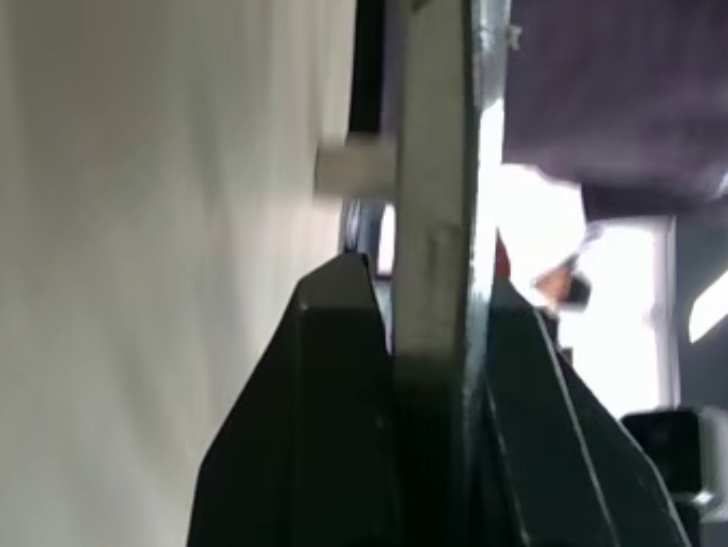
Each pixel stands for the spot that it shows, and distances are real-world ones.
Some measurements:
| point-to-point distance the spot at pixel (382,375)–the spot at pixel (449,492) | 10 mm. |
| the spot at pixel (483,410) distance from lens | 68 mm. |
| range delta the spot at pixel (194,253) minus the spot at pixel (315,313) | 137 mm. |
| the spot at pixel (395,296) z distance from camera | 66 mm. |
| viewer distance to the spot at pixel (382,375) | 69 mm. |
